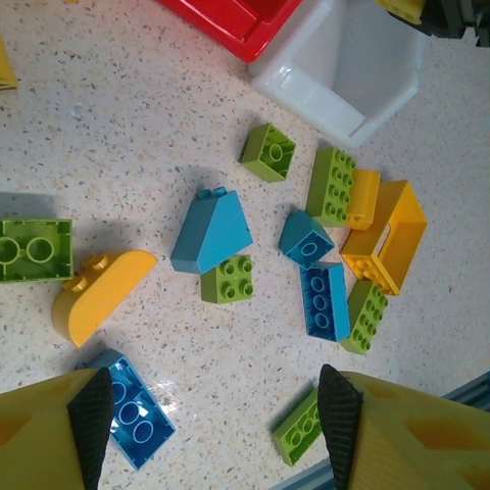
> In a NumPy image array indexed as img[row, col] with row 0 at the top, is the row index of the long green brick at (0, 250) smaller than that of the blue brick at (135, 419)?
yes
> Starting from the middle of the photo, should the arm slide left or right to avoid the long green brick at (0, 250)?
right
> If a pan meant to centre the blue brick at (135, 419) went the wrong way, which edge of the view would the blue brick at (135, 419) drift toward, left or right?
left
> Mirror this picture across its vertical midline: is the long green brick at (0, 250) now left or right of centre?
right
